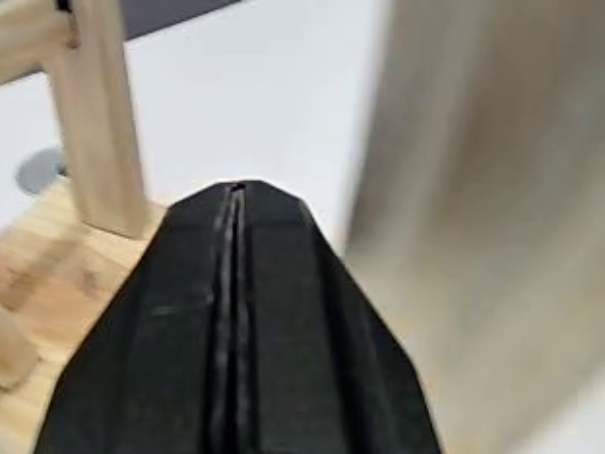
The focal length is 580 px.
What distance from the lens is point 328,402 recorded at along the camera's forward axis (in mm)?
63

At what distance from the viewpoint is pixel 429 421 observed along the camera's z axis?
0.065 m

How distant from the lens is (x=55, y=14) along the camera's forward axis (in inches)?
8.31

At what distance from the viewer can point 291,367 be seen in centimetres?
6.5

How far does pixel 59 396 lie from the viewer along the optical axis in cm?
6.5

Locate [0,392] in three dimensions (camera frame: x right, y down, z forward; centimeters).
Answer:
(-11.3, 6.2, 22.2)

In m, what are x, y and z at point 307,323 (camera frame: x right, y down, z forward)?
(0.000, 0.011, 0.069)

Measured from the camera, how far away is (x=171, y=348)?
0.066 meters

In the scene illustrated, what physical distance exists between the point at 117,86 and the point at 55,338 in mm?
107

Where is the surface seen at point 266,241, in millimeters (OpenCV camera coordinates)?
(-5, 2, 80)

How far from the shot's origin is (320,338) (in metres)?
0.068

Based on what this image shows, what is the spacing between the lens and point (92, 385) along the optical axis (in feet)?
0.215

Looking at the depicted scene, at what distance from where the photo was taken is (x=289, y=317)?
0.069 meters
